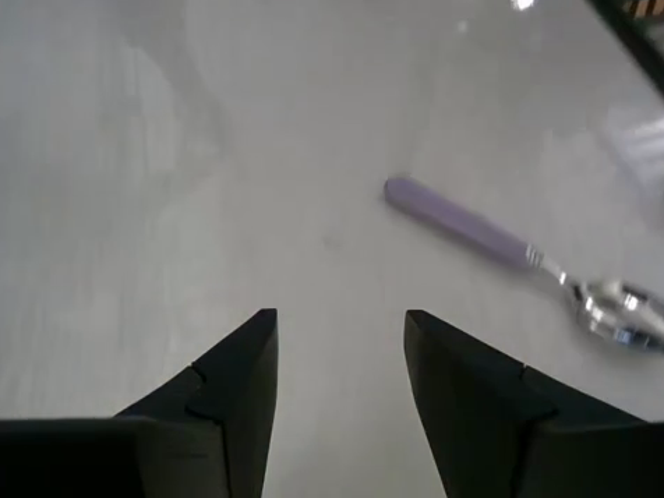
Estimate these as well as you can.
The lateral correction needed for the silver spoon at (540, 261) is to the right.
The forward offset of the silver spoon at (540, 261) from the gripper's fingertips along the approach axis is 13.5 centimetres.
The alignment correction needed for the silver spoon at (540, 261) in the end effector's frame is 12.2 centimetres to the right and 3.4 centimetres down.
